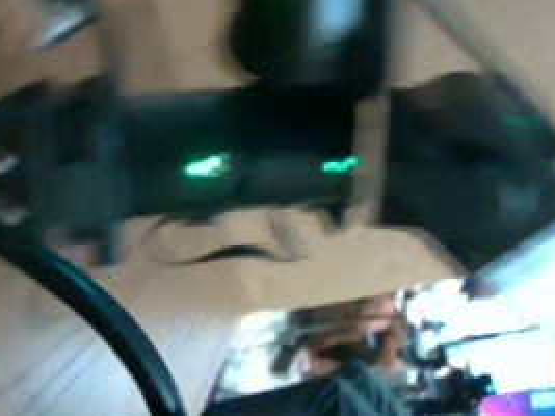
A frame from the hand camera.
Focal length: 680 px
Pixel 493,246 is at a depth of 27.5 cm.
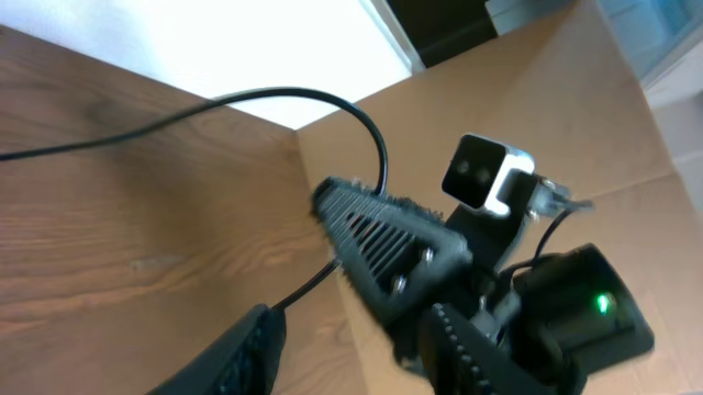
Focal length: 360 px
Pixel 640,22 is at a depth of 178.3 cm.
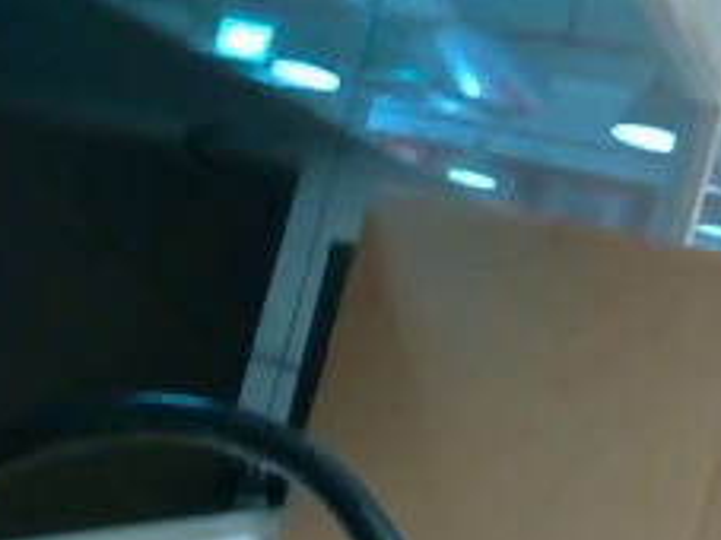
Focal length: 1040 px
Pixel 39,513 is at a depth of 89.8 cm.
